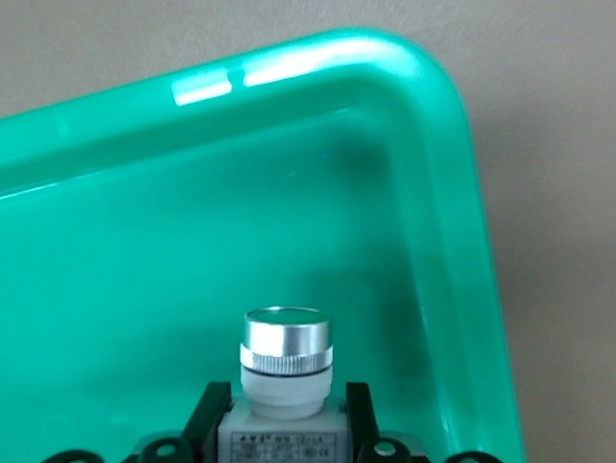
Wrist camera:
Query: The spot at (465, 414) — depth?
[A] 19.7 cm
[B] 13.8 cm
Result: [A]
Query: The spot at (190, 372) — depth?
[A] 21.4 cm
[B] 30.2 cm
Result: [A]
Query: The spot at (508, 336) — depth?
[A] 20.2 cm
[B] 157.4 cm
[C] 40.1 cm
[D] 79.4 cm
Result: [A]
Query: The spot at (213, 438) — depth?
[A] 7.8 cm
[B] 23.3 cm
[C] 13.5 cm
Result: [C]
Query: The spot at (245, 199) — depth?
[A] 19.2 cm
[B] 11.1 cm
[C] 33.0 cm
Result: [A]
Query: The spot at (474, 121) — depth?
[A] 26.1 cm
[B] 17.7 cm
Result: [B]
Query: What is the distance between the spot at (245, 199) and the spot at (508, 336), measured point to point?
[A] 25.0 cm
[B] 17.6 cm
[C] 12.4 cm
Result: [C]
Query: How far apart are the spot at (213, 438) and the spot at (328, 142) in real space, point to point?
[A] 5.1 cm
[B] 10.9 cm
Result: [B]
